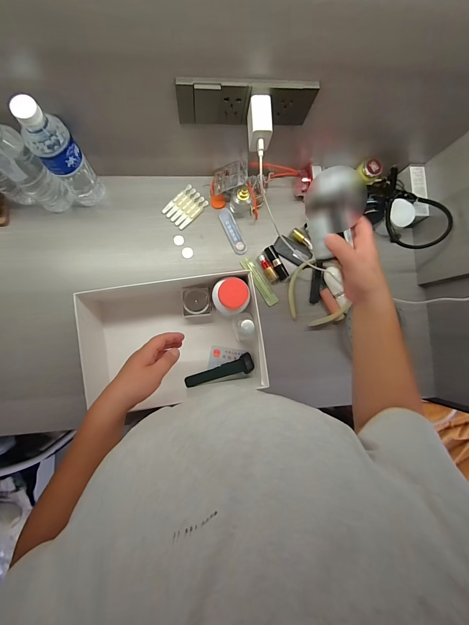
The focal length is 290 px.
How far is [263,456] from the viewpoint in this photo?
0.269 meters

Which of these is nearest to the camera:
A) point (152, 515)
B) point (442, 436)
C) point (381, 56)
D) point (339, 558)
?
point (339, 558)

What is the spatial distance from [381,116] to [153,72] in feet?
1.438

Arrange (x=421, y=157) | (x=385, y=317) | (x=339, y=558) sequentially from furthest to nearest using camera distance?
(x=421, y=157) > (x=385, y=317) > (x=339, y=558)

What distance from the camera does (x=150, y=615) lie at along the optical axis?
186 mm

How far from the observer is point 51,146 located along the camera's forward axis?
423mm

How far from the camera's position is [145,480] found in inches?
10.30

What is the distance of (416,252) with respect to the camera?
0.657 m

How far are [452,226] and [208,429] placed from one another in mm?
582

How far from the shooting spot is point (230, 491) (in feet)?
0.807

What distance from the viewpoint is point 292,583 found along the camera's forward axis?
0.622 ft

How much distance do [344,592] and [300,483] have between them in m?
0.071

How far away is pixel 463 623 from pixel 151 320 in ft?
1.931

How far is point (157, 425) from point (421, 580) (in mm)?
253

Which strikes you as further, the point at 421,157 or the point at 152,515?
the point at 421,157

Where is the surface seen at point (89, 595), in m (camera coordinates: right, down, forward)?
(-0.101, 0.196, 0.204)

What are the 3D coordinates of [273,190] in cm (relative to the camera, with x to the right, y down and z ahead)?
(8.6, -26.7, 64.3)

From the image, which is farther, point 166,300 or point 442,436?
point 442,436

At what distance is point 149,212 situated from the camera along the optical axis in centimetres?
60.7

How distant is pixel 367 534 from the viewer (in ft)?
0.683

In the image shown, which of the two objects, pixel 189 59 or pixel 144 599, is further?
pixel 189 59

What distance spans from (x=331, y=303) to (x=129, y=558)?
53.1cm

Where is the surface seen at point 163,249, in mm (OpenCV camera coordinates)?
(-147, -131, 608)
